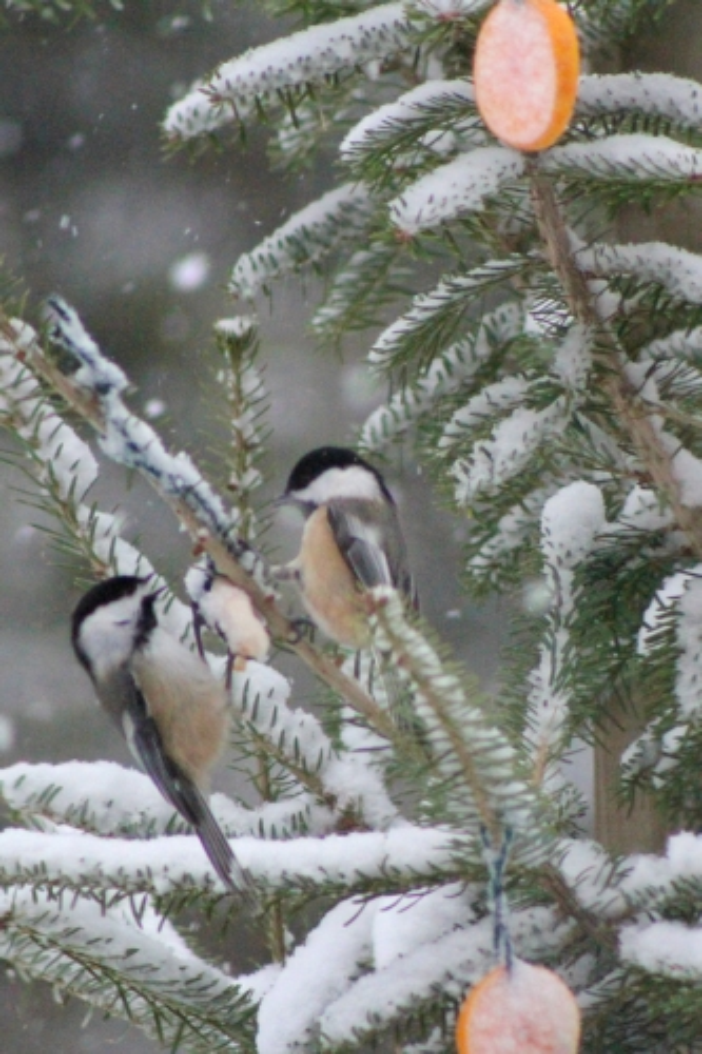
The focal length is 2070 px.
Prompt: Would you mind estimating how wide the string at pixel (498, 894) is?
Response: 0.2 inches

Prompt: How long is the evergreen branch at pixel (553, 665) please?
Response: 4.9 inches

Prompt: How far do you reckon the string at pixel (498, 894) is from the evergreen branch at pixel (553, 665)?
Response: 6.9 inches

Prompt: Next: the evergreen branch at pixel (553, 665) or the string at pixel (498, 894), which is closer to the camera?
Response: the string

Prompt: Whats the length of the chickadee at pixel (157, 703)
Response: 5.6 inches

